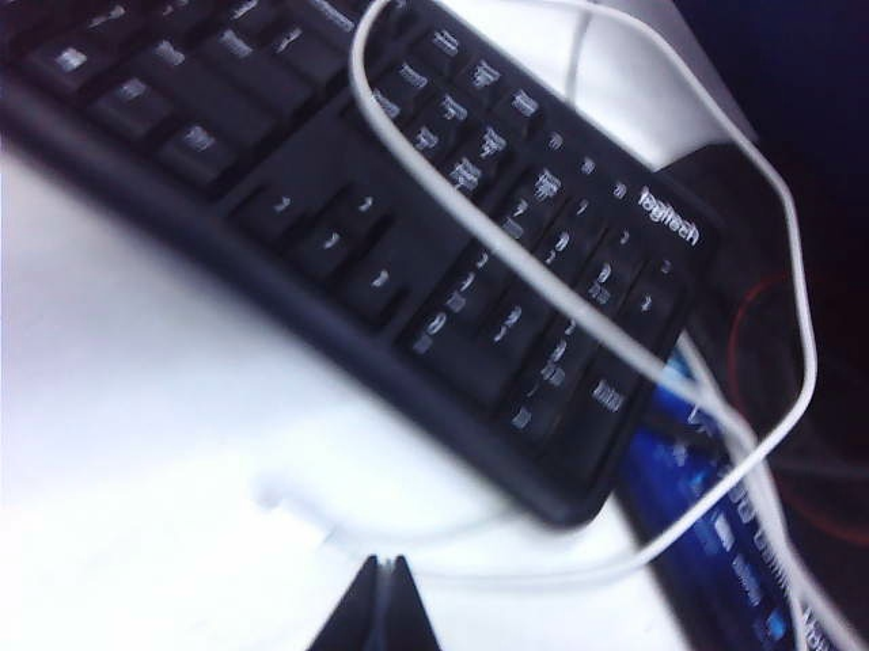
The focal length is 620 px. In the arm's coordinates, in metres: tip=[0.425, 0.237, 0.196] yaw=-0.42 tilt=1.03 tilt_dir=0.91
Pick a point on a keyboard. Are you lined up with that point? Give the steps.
Keyboard: pixel (207, 115)
Spot straight below the gripper: (282, 584)
Offset right in the picture ≈ -0.046 m
Offset up in the picture ≈ 0.130 m
Picture right, in the arm's axes = (cos(yaw), sin(yaw)) = (cos(-0.42), sin(-0.42)) = (0.913, -0.408)
Picture up, in the arm's axes = (-sin(yaw), cos(yaw)) = (0.408, 0.913)
Move = offset right · picture right + offset up · picture up = -0.046 · (0.913, -0.408) + 0.130 · (0.408, 0.913) = (0.011, 0.137) m
New position = tip + move = (0.425, 0.237) + (0.011, 0.137) = (0.436, 0.374) m
Distance to move = √(0.011² + 0.137²) = 0.137 m
Lined up (within 0.02 m)? 0.137 ≥ 0.02, so no
